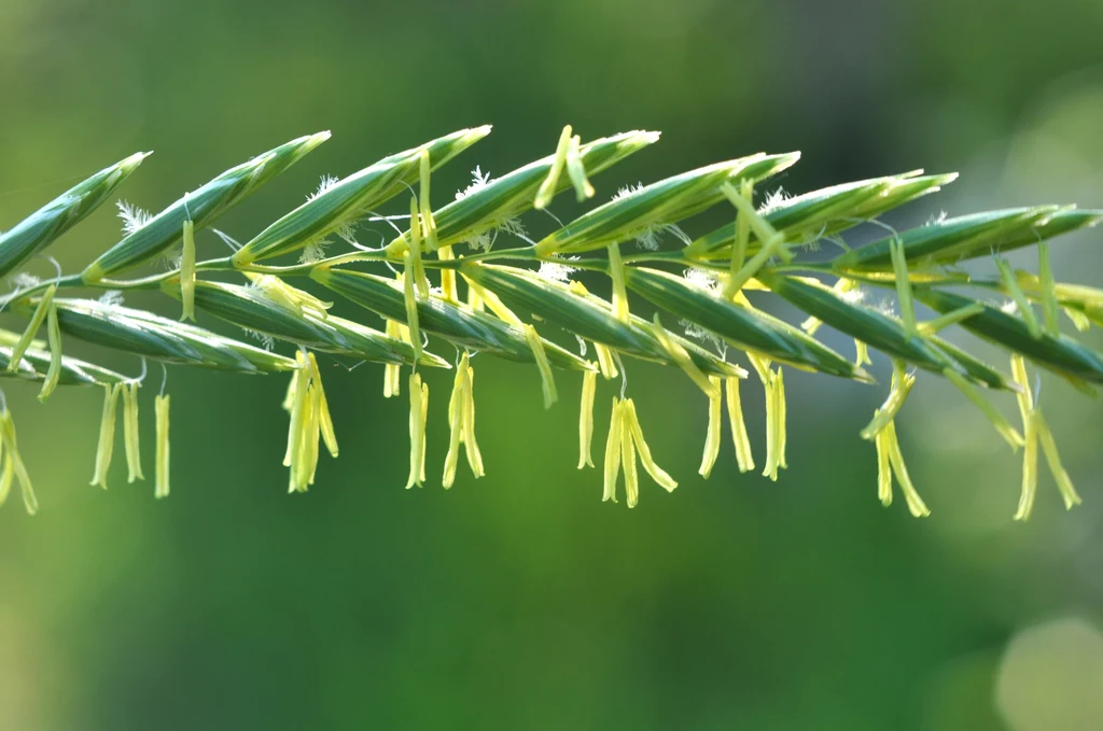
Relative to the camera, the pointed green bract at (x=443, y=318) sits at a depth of 58 mm.
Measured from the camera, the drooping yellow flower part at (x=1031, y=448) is 54 mm away.
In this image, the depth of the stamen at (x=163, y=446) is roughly 64 mm.
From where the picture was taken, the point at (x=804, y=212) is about 56 mm away.
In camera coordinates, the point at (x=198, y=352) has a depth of 61 mm.
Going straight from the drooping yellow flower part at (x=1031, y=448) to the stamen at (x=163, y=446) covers 39 mm.
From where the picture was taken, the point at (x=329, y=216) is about 58 mm away.
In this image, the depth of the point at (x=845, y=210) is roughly 55 mm.
